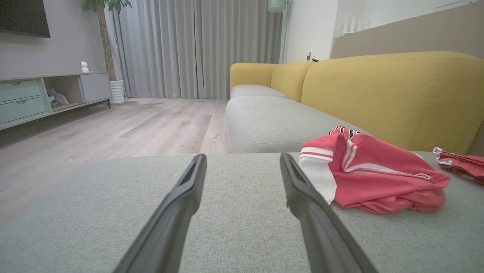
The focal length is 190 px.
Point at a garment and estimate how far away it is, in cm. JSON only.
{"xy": [385, 183], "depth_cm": 26.8}
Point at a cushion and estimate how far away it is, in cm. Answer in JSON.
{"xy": [271, 122], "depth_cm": 80.7}
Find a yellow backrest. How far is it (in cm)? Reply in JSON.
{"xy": [407, 95], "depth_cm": 67.2}
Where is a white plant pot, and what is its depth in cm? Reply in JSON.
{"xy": [116, 84], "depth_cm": 273.3}
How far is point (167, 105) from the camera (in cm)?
287.8
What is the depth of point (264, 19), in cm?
326.4
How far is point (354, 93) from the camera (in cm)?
96.7
